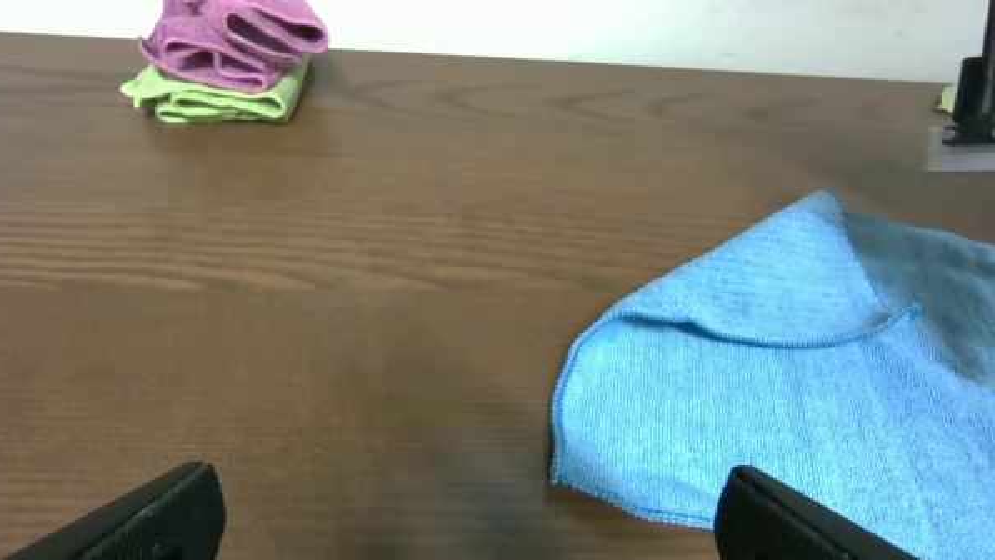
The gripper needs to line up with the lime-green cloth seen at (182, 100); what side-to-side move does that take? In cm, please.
Left by 21.9 centimetres.
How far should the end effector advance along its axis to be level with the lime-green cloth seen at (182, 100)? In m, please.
0.370 metres.
